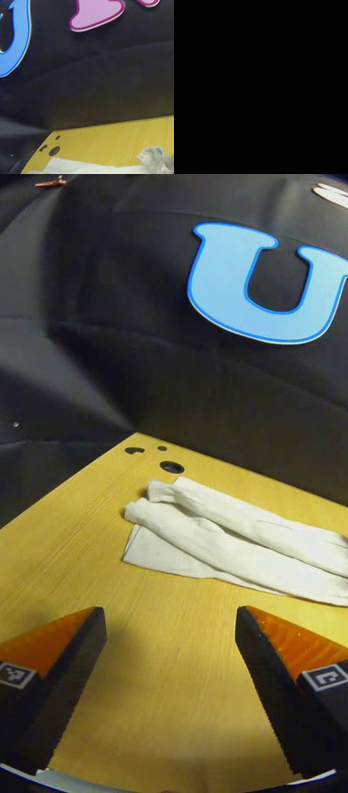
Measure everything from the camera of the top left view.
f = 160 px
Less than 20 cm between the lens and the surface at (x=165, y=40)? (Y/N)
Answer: N
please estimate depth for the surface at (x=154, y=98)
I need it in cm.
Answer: I'd say 47.4 cm.
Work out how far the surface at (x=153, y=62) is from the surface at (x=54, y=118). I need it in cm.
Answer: approx 56.2 cm
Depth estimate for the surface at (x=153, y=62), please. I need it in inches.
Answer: About 16.4 in.
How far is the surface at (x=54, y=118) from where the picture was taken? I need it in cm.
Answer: It's about 76.9 cm away.
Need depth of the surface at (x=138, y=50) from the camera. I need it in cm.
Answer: It's about 41.8 cm away.
